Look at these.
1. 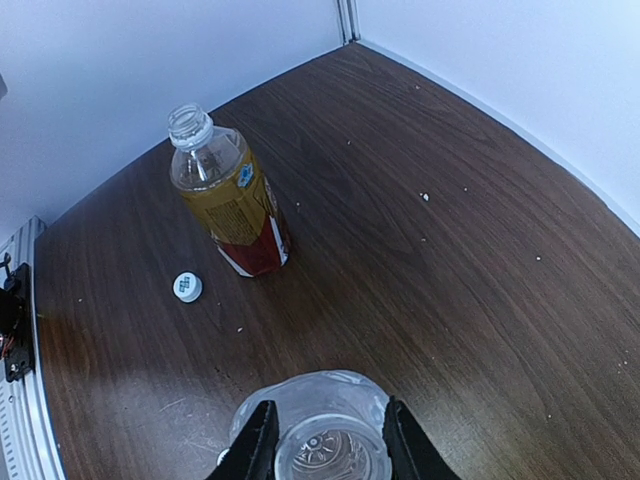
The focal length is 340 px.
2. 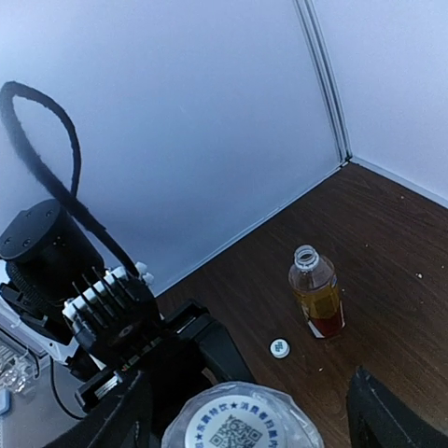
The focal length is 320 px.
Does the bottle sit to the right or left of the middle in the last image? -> Right
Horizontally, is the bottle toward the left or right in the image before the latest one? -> Left
